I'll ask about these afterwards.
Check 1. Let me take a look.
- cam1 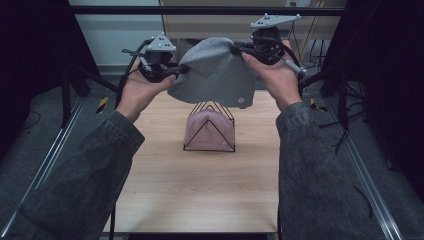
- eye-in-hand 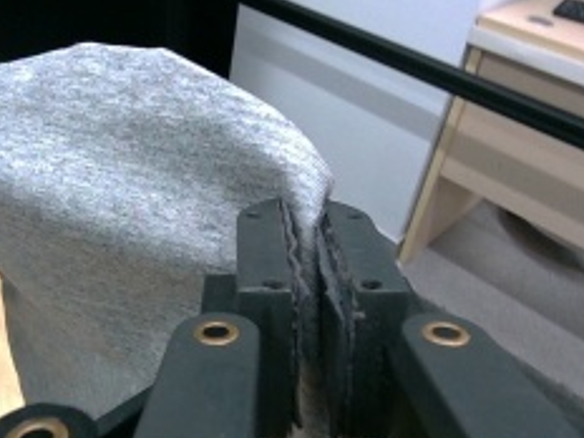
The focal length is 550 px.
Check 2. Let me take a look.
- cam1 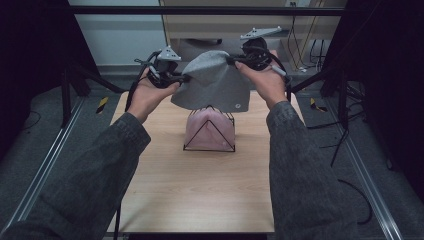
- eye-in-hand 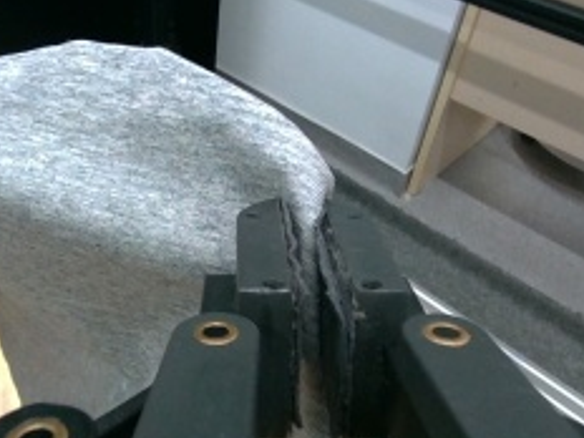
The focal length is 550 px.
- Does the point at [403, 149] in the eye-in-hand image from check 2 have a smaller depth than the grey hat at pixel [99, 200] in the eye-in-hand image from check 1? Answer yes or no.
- no
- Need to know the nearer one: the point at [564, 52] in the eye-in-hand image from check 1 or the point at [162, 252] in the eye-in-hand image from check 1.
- the point at [162, 252] in the eye-in-hand image from check 1
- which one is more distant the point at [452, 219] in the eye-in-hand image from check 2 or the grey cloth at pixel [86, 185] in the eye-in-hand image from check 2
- the point at [452, 219] in the eye-in-hand image from check 2
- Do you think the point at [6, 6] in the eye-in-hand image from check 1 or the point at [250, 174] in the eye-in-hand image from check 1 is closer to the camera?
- the point at [250, 174] in the eye-in-hand image from check 1
